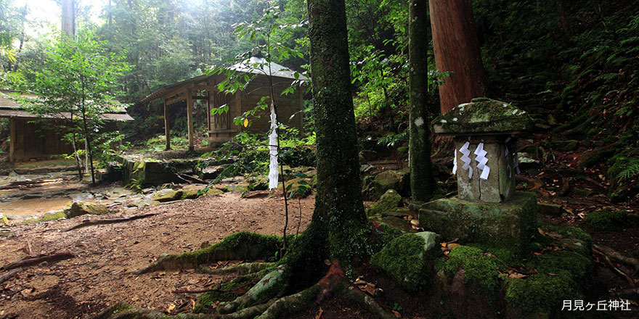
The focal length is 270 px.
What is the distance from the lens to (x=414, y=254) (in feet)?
7.11

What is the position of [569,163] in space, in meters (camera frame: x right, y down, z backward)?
(4.95, 0.08, -5.38)

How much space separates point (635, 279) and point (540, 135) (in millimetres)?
4958

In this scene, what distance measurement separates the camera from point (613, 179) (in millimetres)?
4492

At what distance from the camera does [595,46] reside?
7648 mm

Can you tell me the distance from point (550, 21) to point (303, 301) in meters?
12.9

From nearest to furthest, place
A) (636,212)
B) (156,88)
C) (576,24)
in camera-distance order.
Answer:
(636,212) → (576,24) → (156,88)

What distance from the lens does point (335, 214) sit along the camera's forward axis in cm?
249

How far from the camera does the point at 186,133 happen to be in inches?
952

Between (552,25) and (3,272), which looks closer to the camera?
(3,272)

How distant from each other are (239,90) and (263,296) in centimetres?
1272

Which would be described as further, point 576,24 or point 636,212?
point 576,24

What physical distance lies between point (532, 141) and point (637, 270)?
3824 mm

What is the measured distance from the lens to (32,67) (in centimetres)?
1780

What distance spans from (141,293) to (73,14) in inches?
1145

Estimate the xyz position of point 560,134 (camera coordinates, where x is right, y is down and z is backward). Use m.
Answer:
(5.64, -0.59, -6.36)

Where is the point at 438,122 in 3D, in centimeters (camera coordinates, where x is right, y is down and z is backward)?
(116, -37, -265)

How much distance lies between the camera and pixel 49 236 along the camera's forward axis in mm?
4812

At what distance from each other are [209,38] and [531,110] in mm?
28792

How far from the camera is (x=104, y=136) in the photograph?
1156 cm

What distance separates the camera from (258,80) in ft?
47.5

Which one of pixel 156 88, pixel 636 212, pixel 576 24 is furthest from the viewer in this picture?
pixel 156 88

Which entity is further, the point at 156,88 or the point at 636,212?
the point at 156,88
